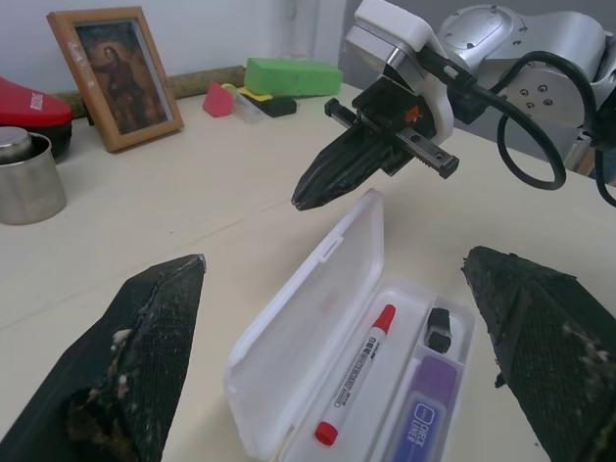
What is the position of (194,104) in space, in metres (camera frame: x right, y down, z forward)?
(-0.212, -0.237, 0.721)

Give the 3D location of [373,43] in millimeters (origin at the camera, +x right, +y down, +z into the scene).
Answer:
(35, -100, 205)

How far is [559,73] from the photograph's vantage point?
24.3 cm

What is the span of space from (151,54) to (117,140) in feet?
0.511

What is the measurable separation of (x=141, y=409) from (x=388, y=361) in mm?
259

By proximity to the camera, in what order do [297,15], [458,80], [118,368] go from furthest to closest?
[297,15]
[458,80]
[118,368]

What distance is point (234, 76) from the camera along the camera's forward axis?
841 millimetres

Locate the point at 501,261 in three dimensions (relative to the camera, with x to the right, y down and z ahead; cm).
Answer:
(4.4, 0.7, 8.8)

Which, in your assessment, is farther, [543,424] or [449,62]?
[449,62]

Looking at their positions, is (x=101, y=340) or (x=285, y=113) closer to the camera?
(x=101, y=340)

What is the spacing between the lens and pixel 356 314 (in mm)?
325

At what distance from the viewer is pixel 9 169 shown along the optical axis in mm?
365

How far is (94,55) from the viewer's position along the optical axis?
0.530 meters

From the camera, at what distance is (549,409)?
68mm

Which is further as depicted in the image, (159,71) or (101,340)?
(159,71)

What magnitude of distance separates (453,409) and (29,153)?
0.472 metres

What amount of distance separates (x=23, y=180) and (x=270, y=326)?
1.095 feet

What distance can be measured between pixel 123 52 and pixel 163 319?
2.004 ft

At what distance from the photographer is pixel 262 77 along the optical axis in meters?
0.763

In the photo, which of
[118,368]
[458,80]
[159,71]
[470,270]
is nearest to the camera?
[118,368]

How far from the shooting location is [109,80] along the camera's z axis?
541 millimetres

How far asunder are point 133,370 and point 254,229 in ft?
1.184

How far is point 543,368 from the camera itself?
0.070m
